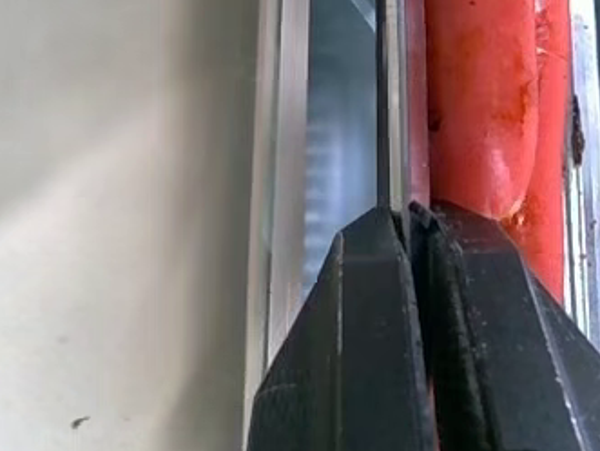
quick check: the point at [405, 221] or the point at [66, 263] closer to cam?
=> the point at [405, 221]
Could you estimate how far the sausage near [475, 4] is from the camera? No need to be exact.
=> 10cm
Where along the depth axis is the point at [338, 249], counting from the camera? No need to be exact.
=> 8cm
Checking: how far is the point at [506, 124] from my camera right now? No need to be exact.
=> 10cm
